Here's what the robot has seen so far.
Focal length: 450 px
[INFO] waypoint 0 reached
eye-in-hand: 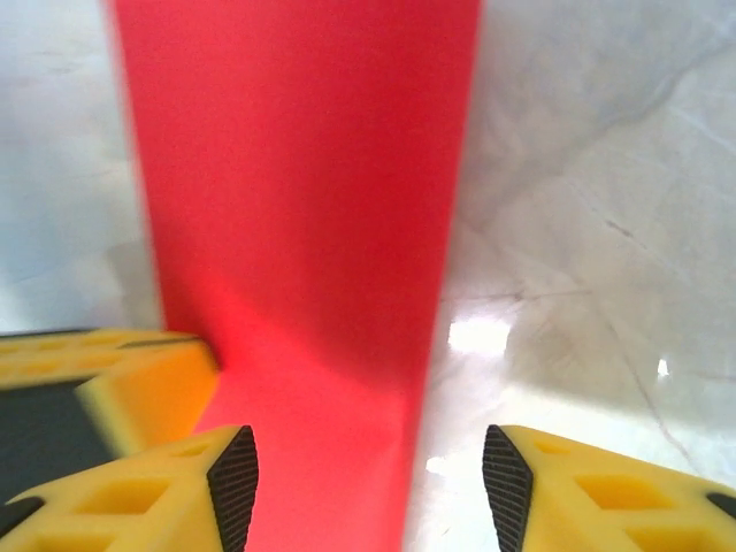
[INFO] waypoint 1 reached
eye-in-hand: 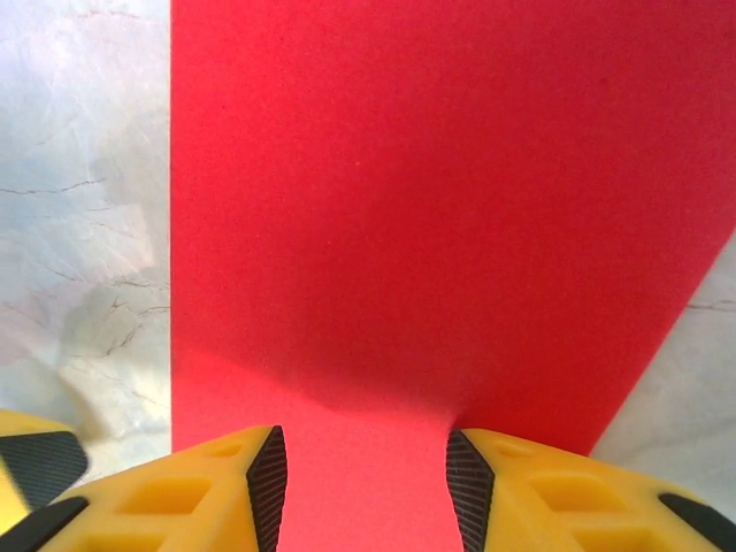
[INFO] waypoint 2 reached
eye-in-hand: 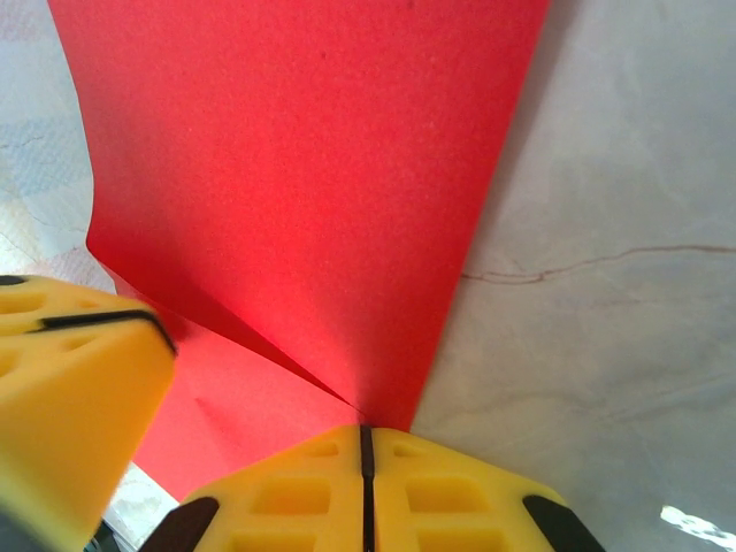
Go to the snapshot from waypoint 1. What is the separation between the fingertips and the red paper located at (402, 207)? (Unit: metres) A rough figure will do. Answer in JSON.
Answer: {"answer_m": 0.05}
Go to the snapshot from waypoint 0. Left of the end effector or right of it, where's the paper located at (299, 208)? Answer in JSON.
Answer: {"answer": "left"}
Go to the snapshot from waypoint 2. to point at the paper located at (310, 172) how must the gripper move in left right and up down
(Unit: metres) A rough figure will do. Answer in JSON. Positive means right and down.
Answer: {"right_m": -0.01, "down_m": -0.06}
